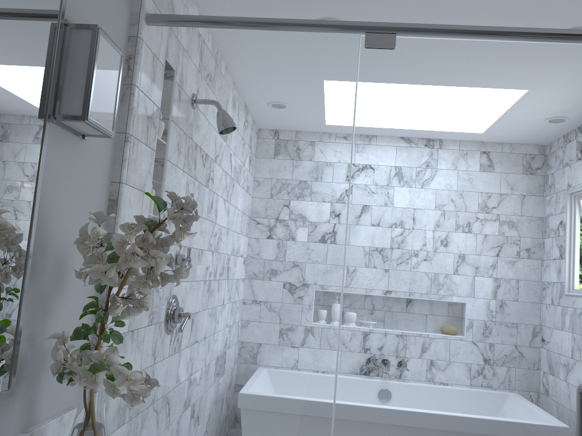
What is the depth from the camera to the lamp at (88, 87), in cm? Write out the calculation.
Opposite edges: (97, 25), (82, 136)
True span parallel to the image plane ≈ 29.8 cm
Span in pixels = √((97 - 82)² + (136 - 25)²) = 112 px
Focal length ≈ 500 px
Depth = focal length × true span / span in pixels = 500 × 29.8 / 112 = 133.0 cm
